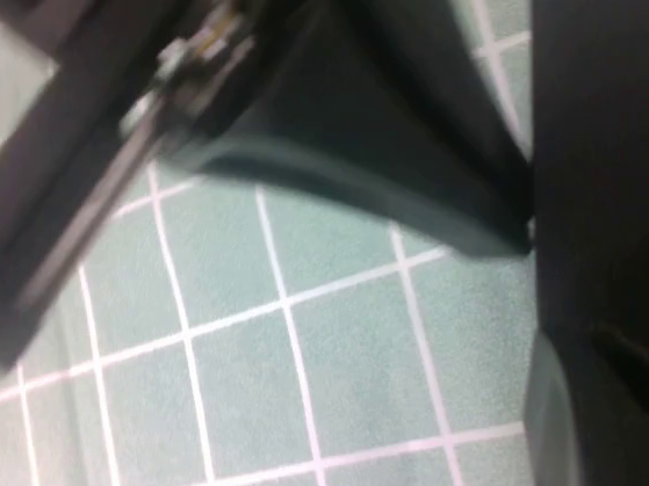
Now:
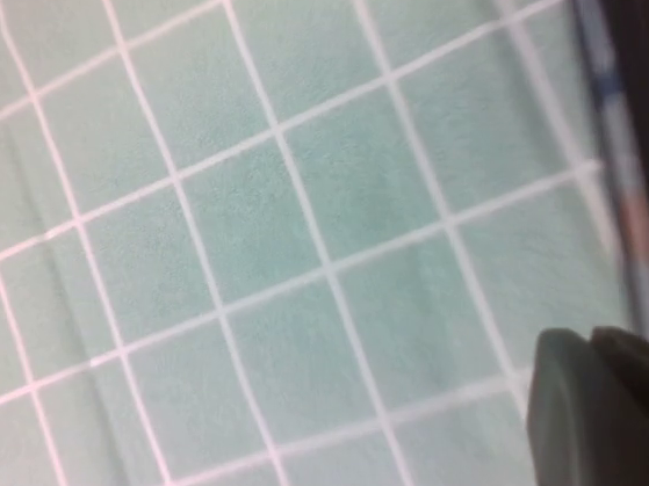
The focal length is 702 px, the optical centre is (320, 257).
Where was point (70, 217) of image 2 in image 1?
[92, 356]
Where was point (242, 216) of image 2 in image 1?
[243, 386]
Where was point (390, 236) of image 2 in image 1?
[385, 441]
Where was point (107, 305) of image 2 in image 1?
[111, 453]
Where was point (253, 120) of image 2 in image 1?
[265, 287]
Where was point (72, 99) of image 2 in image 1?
[110, 240]
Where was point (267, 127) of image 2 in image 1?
[277, 297]
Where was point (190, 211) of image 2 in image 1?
[197, 372]
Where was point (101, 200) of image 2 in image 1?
[121, 344]
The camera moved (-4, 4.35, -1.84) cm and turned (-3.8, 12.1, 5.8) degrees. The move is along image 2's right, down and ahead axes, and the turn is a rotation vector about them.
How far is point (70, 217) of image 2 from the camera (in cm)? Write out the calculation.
Same point in image 1: (92, 356)
Lens distortion: small
With the camera's turn undone = (92, 356) rotated by (3.8, -12.1, -5.8) degrees = (-73, 348)
Shift in x = -73 − 70 = -143 px
Pixels from centre = -73 − 320 = -393 px
Depth = (focal length × move right − pixels from centre × move ahead) / shift = (702 × (-4) − (-393) × (-1.84)) / (-143) = (-2808 − 723.12) / (-143) = -3531.12 / (-143) = 24.7 cm
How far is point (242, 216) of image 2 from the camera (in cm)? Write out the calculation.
Same point in image 1: (243, 386)
Lens distortion: small
With the camera's turn undone = (243, 386) rotated by (3.8, -12.1, -5.8) degrees = (101, 358)
Shift in y = 358 − 216 = 142 px
Pixels from centre = 358 − 257 = 101 px
Depth = (focal length × move down − pixels from centre × move ahead) / shift = (702 × 4.35 − 101 × (-1.84)) / 142 = (3053.7 − (-185.84)) / 142 = 3239.54 / 142 = 22.8 cm
